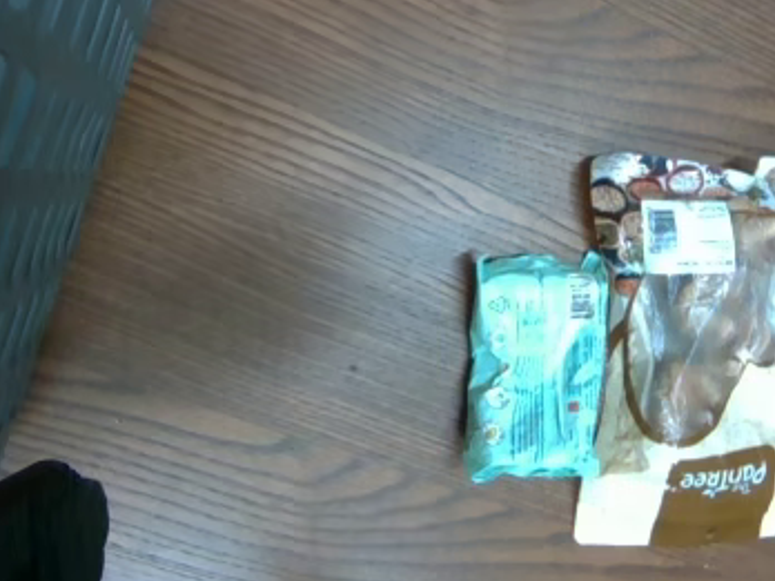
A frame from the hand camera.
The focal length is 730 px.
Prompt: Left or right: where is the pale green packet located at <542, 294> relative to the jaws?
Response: right

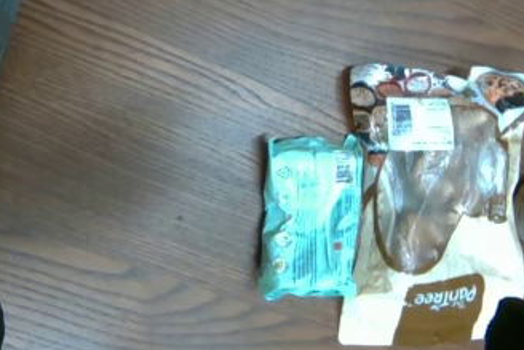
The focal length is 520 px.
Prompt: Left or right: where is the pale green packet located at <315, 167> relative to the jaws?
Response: right

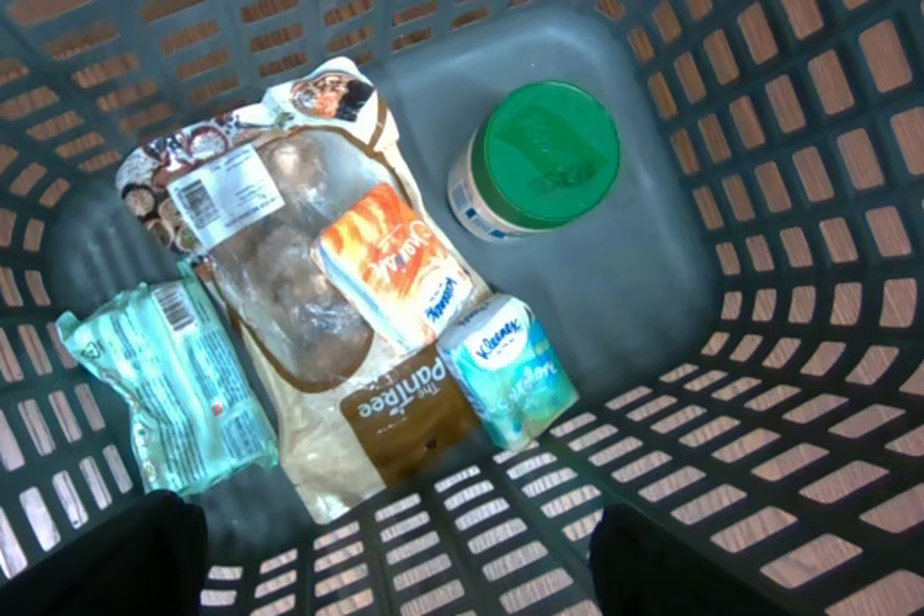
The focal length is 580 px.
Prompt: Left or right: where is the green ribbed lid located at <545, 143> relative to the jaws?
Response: right

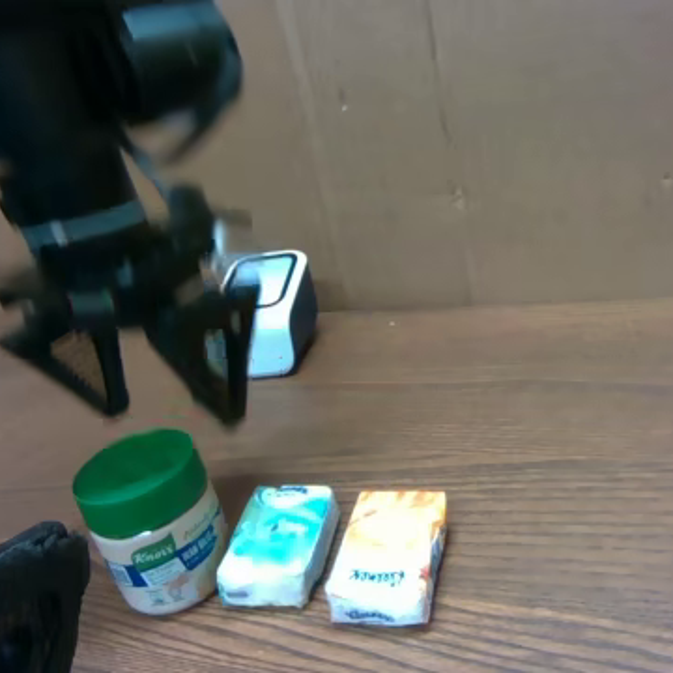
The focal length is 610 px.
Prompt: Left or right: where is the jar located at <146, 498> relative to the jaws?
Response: left

